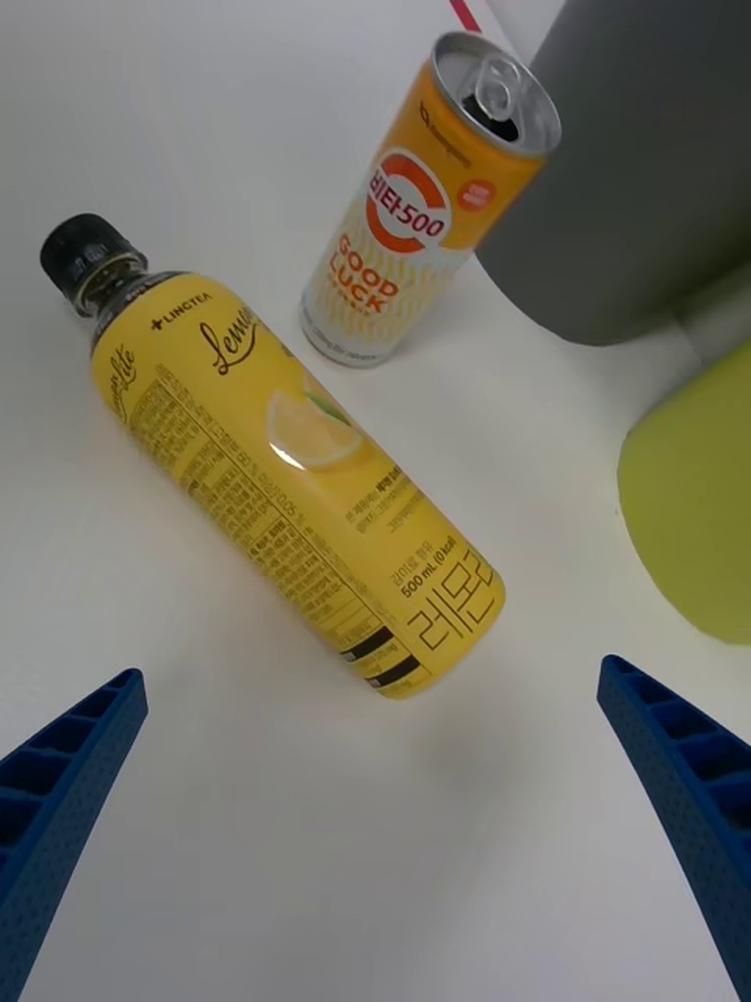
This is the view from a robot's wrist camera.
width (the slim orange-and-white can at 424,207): 47 mm
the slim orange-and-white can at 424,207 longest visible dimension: 137 mm
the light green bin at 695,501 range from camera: 310 mm
